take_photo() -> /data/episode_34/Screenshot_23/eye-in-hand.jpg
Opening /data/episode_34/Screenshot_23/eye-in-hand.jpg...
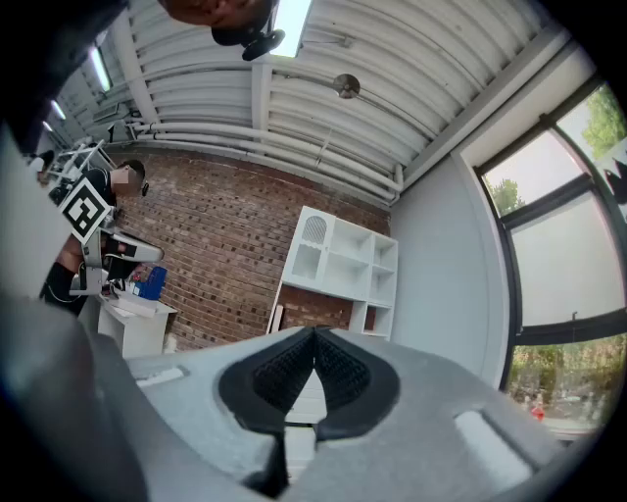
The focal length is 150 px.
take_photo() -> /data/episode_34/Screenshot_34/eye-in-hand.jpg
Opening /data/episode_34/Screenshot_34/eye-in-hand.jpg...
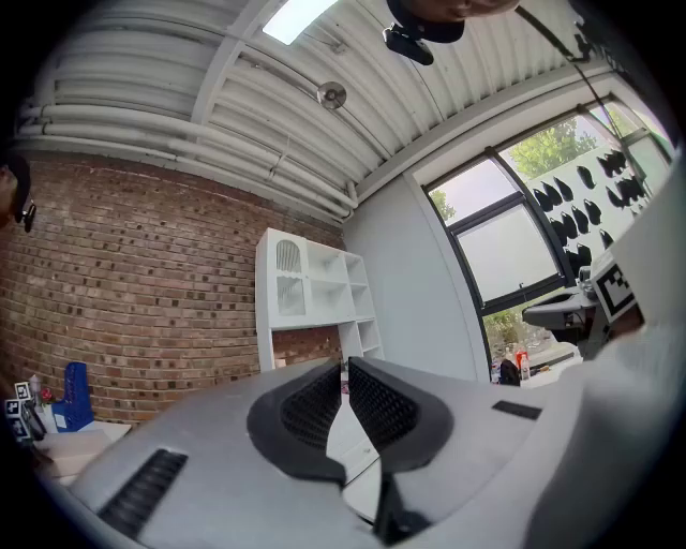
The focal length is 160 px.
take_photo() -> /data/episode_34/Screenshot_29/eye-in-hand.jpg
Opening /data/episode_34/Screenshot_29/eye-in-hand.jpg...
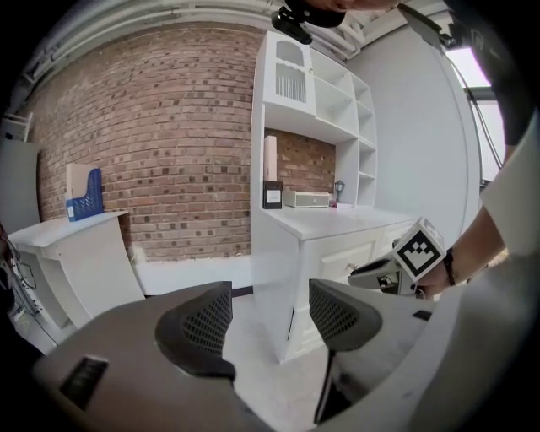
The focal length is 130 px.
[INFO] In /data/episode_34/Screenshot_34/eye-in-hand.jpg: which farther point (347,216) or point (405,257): point (347,216)
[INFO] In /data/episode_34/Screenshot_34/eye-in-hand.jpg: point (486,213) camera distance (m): 1.26
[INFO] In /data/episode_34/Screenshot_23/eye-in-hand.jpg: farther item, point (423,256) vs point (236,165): point (236,165)
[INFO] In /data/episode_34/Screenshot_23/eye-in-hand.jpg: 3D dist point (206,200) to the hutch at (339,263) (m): 1.54
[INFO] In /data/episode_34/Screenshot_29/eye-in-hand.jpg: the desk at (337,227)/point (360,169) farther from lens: point (360,169)
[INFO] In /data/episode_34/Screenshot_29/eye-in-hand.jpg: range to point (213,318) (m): 0.06
